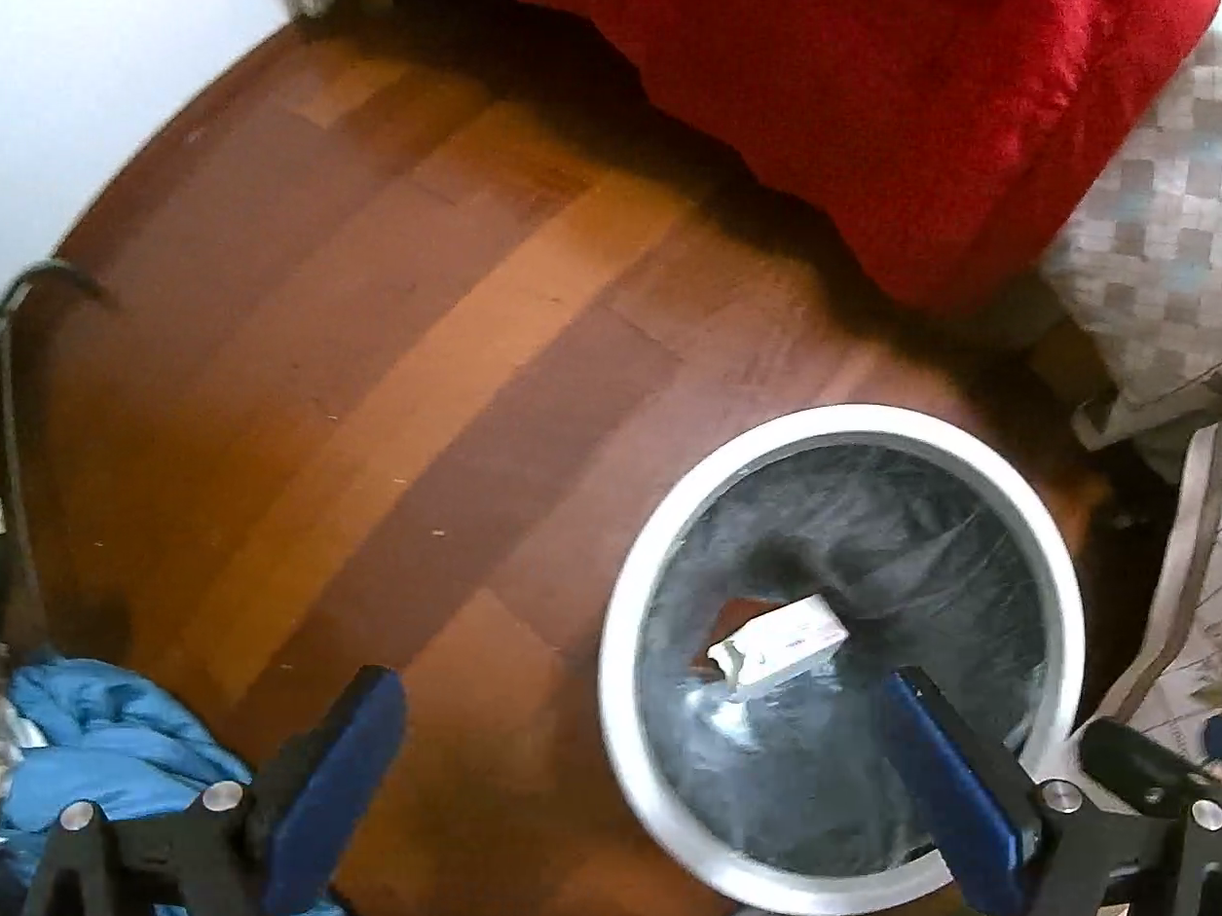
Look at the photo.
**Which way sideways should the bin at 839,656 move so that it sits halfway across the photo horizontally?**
left

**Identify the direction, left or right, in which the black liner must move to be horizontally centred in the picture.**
left

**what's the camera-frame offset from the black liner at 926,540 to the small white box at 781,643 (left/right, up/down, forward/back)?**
left 2.7 inches / down 3.3 inches / forward 3.9 inches

